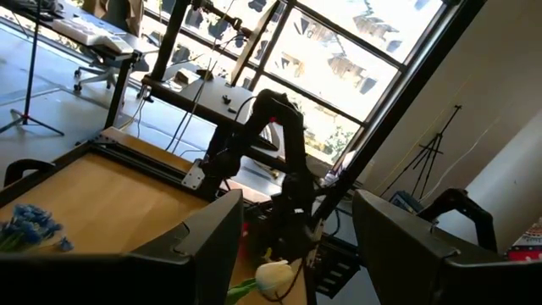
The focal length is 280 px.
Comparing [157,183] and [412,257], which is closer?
[412,257]

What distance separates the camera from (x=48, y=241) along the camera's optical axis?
53.3 centimetres

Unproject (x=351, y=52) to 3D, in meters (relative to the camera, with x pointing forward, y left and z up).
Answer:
(3.411, -0.967, 1.285)

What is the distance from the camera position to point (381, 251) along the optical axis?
3.23 inches

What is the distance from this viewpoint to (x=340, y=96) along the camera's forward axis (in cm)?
363.8

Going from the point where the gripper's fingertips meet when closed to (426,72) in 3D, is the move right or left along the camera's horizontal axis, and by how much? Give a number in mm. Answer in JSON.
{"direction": "right", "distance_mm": 369}

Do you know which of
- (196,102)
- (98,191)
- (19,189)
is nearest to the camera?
(19,189)

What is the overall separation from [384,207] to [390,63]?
381.0cm

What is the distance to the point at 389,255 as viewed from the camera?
3.06 inches

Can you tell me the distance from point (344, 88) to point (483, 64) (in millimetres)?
1514

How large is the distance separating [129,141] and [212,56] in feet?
8.775

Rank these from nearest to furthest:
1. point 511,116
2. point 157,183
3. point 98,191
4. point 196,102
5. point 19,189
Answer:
point 19,189
point 98,191
point 157,183
point 196,102
point 511,116

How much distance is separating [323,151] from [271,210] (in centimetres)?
331.4

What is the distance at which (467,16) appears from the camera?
2.035 ft

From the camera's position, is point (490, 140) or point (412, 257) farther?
point (490, 140)

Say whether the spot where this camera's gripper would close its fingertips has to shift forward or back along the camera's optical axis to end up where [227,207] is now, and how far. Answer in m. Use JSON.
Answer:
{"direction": "back", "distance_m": 0.023}

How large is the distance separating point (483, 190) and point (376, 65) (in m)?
1.859

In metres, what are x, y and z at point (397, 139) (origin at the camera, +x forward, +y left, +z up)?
(3.426, -1.555, 0.197)

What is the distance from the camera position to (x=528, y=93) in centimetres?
293.2

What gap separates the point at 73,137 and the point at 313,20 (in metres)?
2.788

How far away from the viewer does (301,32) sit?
3350mm

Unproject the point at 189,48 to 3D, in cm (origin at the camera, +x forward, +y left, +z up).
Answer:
(335.2, 103.5, 130.5)

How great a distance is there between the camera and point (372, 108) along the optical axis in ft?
12.024

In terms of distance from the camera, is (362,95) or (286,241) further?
(362,95)

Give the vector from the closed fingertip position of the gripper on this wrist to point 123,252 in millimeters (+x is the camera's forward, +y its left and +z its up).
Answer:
(481, 337, -191)

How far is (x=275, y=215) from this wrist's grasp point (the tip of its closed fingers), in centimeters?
56.2

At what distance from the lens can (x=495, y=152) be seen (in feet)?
10.298
